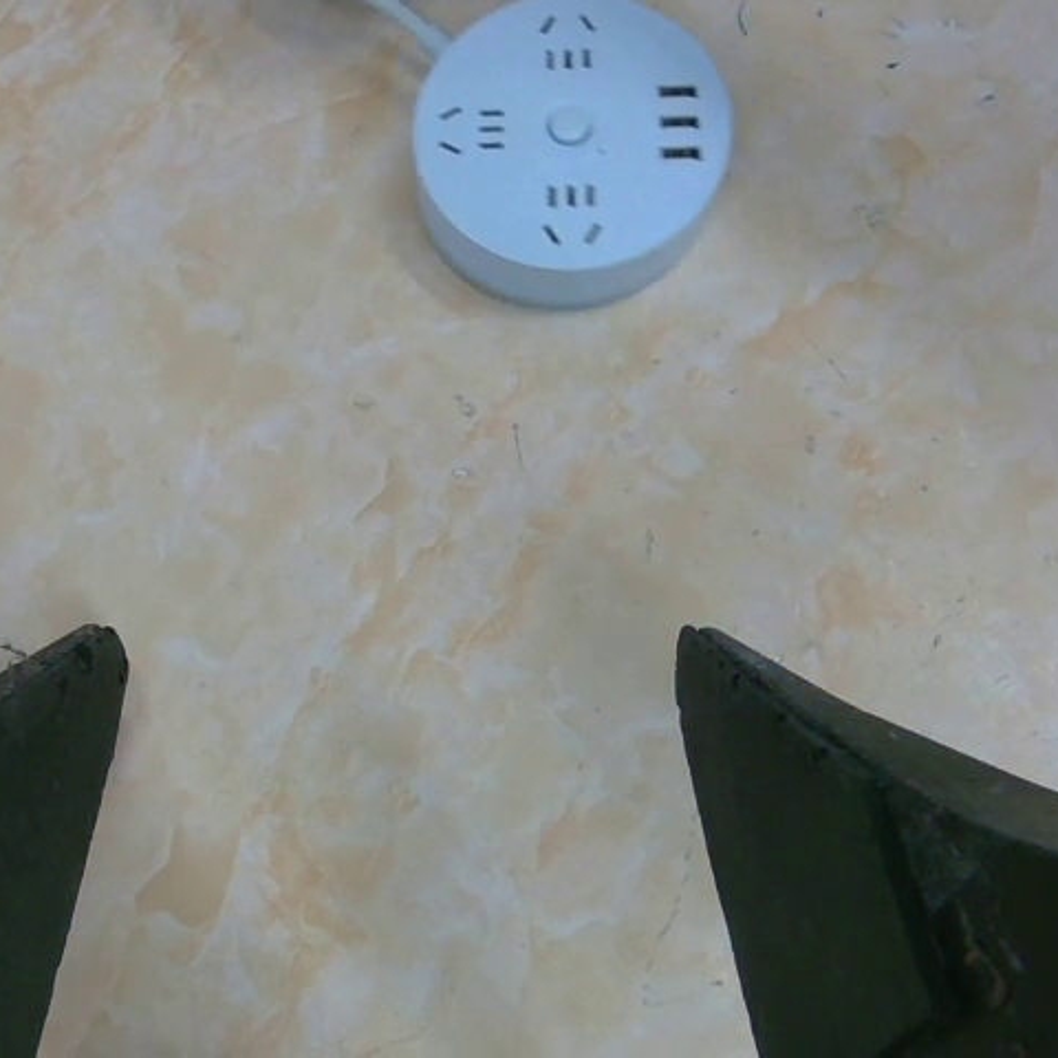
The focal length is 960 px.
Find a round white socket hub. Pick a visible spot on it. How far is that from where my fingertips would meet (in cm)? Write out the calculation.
Where the fingertips would meet: at (396, 653), depth ≈ 14.9 cm
Round white socket hub: at (571, 111), depth ≈ 33.3 cm
Ahead = object depth - fingertip depth = 33.3 - 14.9 = 18.4 cm
Right of the fingertips ≈ 6.1 cm
Down from the fingertips ≈ -16.6 cm
Distance = sqrt(ahead^2 + right^2 + down^2) = sqrt(18.4^2 + 6.1^2 + (-16.6)^2) = 25.5 cm
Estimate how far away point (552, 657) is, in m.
0.310
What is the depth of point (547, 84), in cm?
33.9
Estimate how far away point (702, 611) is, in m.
0.303
